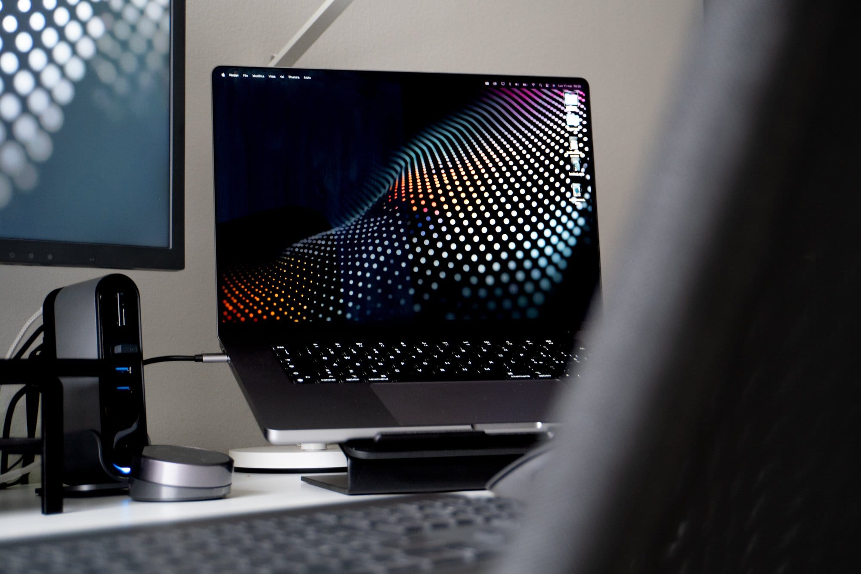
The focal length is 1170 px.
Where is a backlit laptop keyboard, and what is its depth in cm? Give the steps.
Pixel: (427, 361)
Edge pixels: (282, 364), (584, 356)
Apparent size = sqrt((584 - 282)^2 + (364 - 356)^2) = 302 px
Actual size: about 26.6 cm
Depth = focal length * actual size / apparent size = 1170 * 26.6 / 302 = 103.1 cm
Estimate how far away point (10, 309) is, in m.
1.113
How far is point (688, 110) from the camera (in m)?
0.462
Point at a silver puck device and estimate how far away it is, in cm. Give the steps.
Pixel: (179, 474)
Edge pixels: (129, 476), (232, 472)
Apparent size = sqrt((232 - 129)^2 + (476 - 472)^2) = 103 px
Actual size: about 7.7 cm
Depth = focal length * actual size / apparent size = 1170 * 7.7 / 103 = 87.5 cm
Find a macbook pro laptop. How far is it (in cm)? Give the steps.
Pixel: (402, 246)
Edge pixels: (216, 232), (598, 263)
Apparent size = sqrt((598 - 216)^2 + (263 - 232)^2) = 383 px
Actual size: about 36.0 cm
Depth = focal length * actual size / apparent size = 1170 * 36.0 / 383 = 110.0 cm
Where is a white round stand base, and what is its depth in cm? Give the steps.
Pixel: (288, 459)
Edge pixels: (230, 457), (346, 459)
Apparent size = sqrt((346 - 230)^2 + (459 - 457)^2) = 116 px
Actual size: about 10.2 cm
Depth = focal length * actual size / apparent size = 1170 * 10.2 / 116 = 102.9 cm
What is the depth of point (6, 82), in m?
0.926
